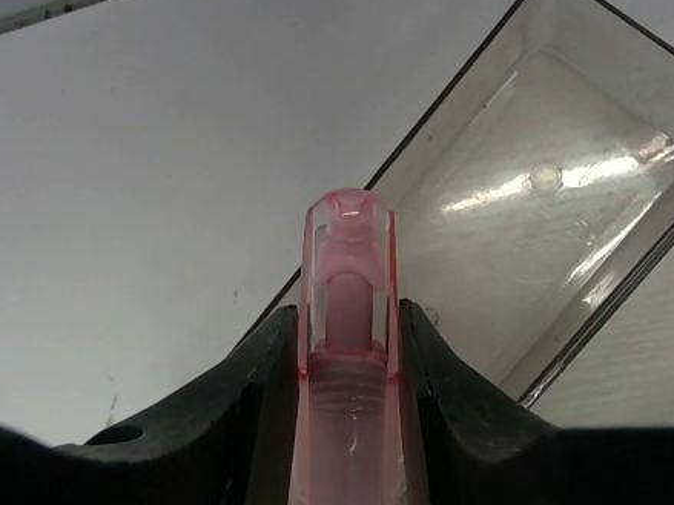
Prompt: distance from camera to point <221, 74>?
Response: Roughly 277 millimetres

Prompt: camera to the end bin at <599, 192> longer than camera to the pink marker at <349, 375>?
Response: Yes

Prompt: Does the gap between the lens and point <204, 42> exceed 200 millimetres?
Response: Yes

Prompt: Determine whether point <579, 392> or point <174, 31> is closer to the camera.
Response: Point <579, 392>

Prompt: Calculate the distance from the end bin at <599, 192> to point <51, 25>.
Response: Roughly 269 millimetres

Prompt: Which is at a greater distance from the camera, point <596, 103> or point <172, 172>?
Response: Point <172, 172>

Prompt: Give the depth of point <51, 25> relative to the camera.
Response: Roughly 303 millimetres

Prompt: How far from the pink marker at <349, 375> is point <221, 74>?
Response: Roughly 180 millimetres

